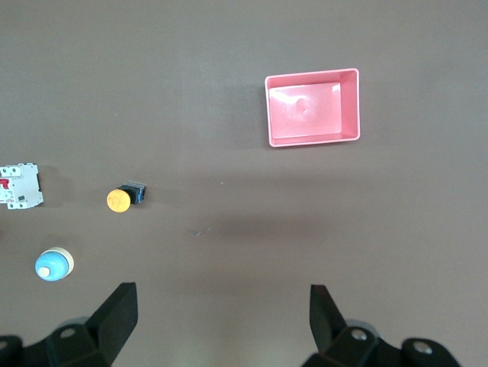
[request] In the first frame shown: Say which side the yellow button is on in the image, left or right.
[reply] left
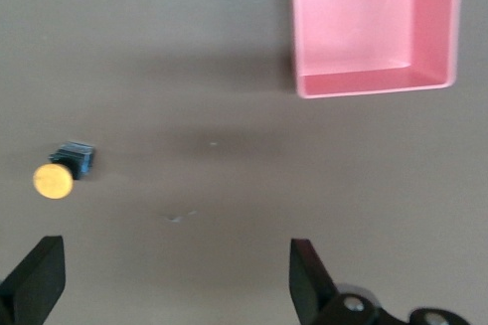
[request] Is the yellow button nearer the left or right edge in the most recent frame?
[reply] left
